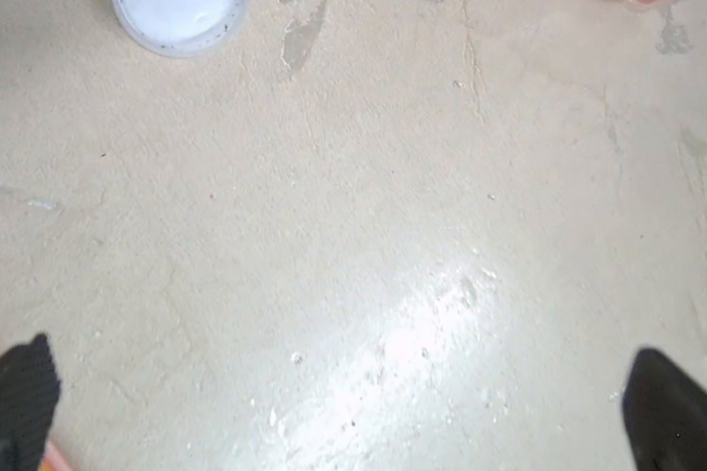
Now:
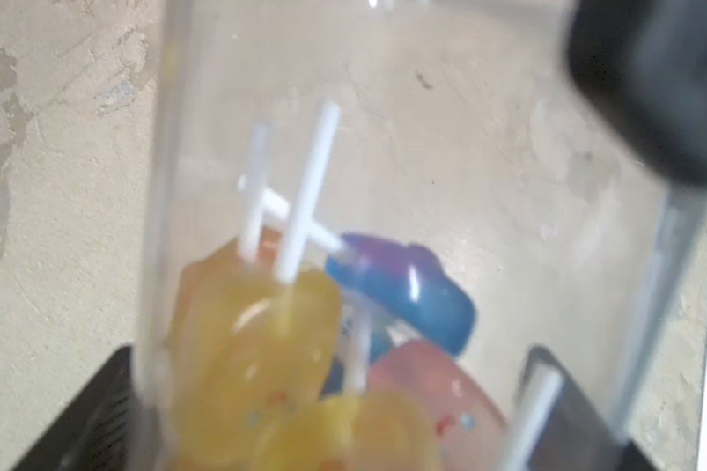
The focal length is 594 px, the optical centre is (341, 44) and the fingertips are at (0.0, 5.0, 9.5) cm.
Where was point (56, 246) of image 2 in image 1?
[343, 88]
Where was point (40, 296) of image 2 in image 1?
[316, 123]
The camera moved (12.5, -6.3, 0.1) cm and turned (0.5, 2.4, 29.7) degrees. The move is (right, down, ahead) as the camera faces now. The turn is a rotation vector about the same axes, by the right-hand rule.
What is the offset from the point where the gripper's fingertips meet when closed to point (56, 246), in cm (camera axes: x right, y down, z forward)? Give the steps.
In image 1: (343, 88)
Lens distortion: small
With the camera's turn undone = (343, 88) rotated by (-0.5, -2.4, -29.7) degrees = (342, 93)
Disparity in x = 342 - 56 = 286 px
Pixels from centre = 342 - 341 = 1 px
Depth = (focal length * move right - pixels from centre * move ahead) / disparity = (594 * 12.5 - 1 * 0.1) / 286 = (7425 - 0.1) / 286 = 7424.9 / 286 = 26.0 cm
Right of the camera: about -12.4 cm
Down from the camera: about 8.3 cm
From the fingertips = (right, down, depth) - fingertips = (-12.4, 8.3, 26.0) - (0.0, 5.0, 9.5) = (-12.4, 3.3, 16.5) cm
Is that point where the fingertips would close? no
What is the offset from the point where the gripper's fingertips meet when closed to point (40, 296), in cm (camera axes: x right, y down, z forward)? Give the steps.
In image 1: (316, 123)
Lens distortion: small
With the camera's turn undone = (316, 123) rotated by (-0.5, -2.4, -29.7) degrees = (336, 136)
Disparity in x = 336 - 40 = 296 px
Pixels from centre = 336 - 341 = -5 px
Depth = (focal length * move right - pixels from centre * move ahead) / disparity = (594 * 12.5 - (-5) * 0.1) / 296 = (7425 - (-0.5)) / 296 = 7425.5 / 296 = 25.1 cm
Right of the camera: about -12.7 cm
Down from the camera: about 10.0 cm
From the fingertips = (right, down, depth) - fingertips = (-12.7, 10.0, 25.1) - (0.0, 5.0, 9.5) = (-12.7, 5.0, 15.6) cm
Is that point where the fingertips would close? no
